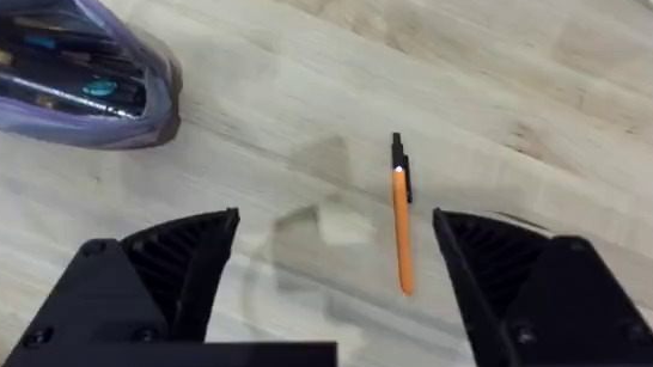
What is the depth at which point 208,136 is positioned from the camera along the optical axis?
1.307ft

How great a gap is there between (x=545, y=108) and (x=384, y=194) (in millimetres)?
170

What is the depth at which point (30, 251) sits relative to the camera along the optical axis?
1.298 ft

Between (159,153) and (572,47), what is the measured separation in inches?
15.50

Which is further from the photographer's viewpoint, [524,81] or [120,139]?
[524,81]

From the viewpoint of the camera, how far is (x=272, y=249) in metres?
0.398

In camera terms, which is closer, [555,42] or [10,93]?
[10,93]

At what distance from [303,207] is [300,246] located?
36mm

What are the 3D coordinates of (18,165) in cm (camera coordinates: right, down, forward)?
(-27.8, -1.6, 39.7)

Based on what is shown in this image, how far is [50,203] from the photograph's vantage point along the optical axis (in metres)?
0.396

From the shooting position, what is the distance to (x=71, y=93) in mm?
371

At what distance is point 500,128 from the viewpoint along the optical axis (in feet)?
1.318

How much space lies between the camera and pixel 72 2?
312 mm

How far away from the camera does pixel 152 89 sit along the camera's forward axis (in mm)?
326

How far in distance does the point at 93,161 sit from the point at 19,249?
0.102 metres

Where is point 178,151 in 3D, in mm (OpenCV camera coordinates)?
(-134, -29, 398)

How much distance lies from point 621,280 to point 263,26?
15.95 inches

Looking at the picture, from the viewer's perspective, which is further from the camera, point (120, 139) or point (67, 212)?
point (67, 212)

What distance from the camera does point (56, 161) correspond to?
397 mm

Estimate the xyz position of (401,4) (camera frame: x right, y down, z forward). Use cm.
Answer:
(6.9, -16.6, 40.3)

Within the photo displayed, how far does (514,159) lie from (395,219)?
4.89 inches
